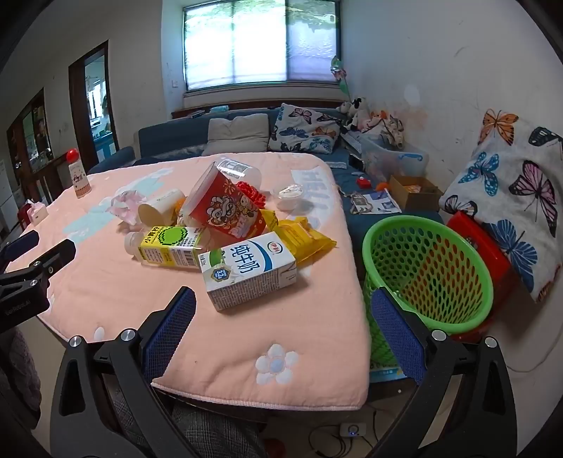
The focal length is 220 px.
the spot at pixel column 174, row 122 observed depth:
1.83 metres
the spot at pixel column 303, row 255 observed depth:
0.29 metres
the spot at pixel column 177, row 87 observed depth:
2.06 metres
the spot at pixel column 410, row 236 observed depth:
0.42 metres
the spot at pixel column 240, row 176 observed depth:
0.41 metres
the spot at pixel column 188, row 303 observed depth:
0.10 metres
